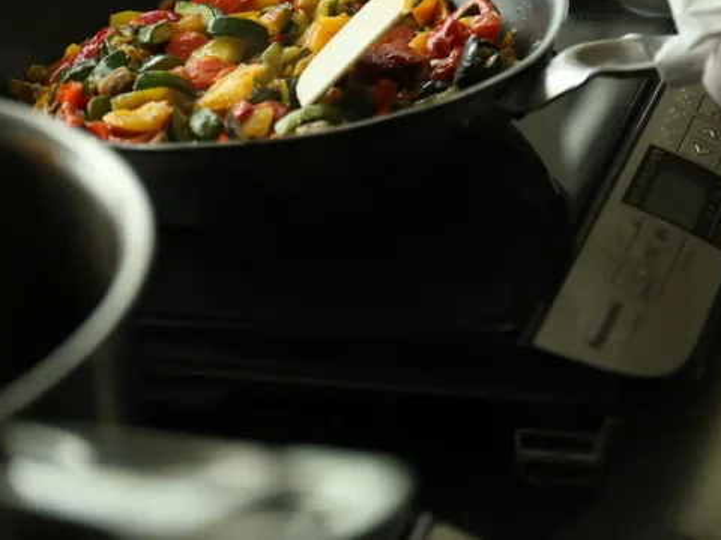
Find the distance between the sauteed vegetable and the camera.
Options: 0.219 metres | 0.473 metres | 1.019 metres
1.019 metres
